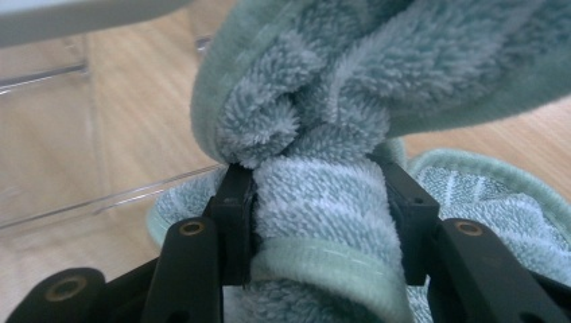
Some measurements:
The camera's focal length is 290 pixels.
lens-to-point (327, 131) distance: 7.8 centimeters
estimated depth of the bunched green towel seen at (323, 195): 7.4 centimeters
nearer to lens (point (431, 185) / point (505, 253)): point (505, 253)
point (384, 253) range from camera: 6.9 centimeters
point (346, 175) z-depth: 7.7 centimeters
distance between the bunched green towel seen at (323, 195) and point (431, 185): 7.4 centimeters
